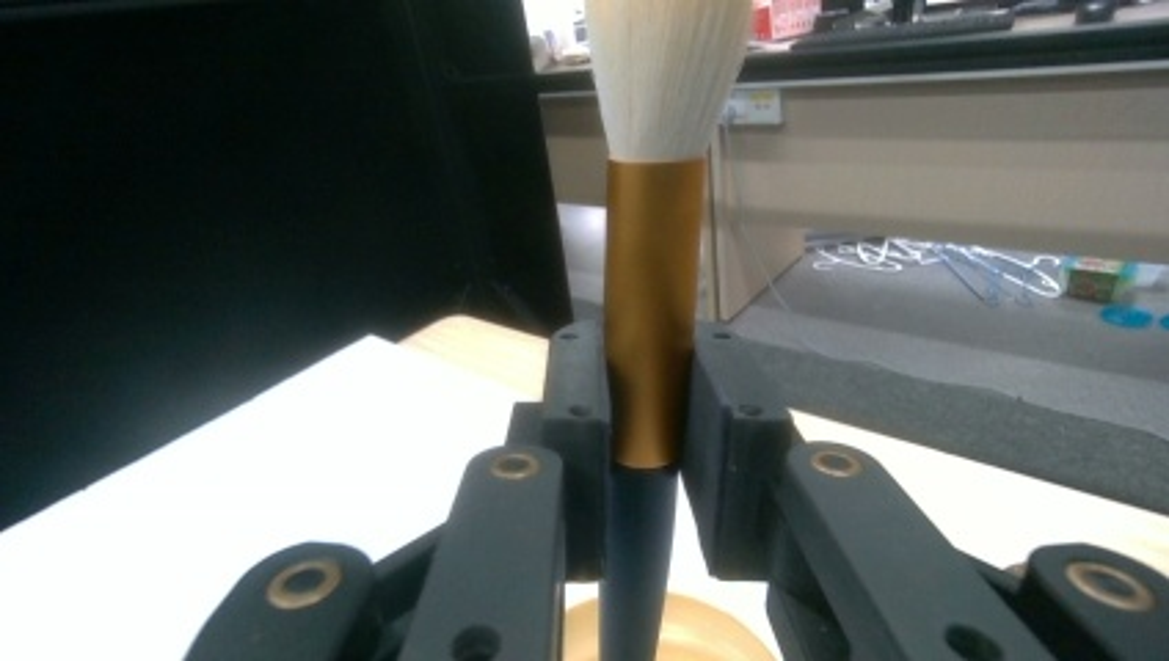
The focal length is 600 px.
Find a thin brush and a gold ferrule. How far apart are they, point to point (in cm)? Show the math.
Thin brush: pixel (668, 45), depth ≈ 7.6 cm
Gold ferrule: pixel (654, 188), depth ≈ 8.5 cm
Gap across the image ≈ 1.6 cm
Depth gap = 8.5 − 7.6 = 0.9 cm
Straight-line distance = √(gap across the image² + depth gap²) = √(1.6² + 0.9²) = 1.8 cm
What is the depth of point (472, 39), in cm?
126.7
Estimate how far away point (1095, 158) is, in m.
1.154
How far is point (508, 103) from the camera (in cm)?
130.3
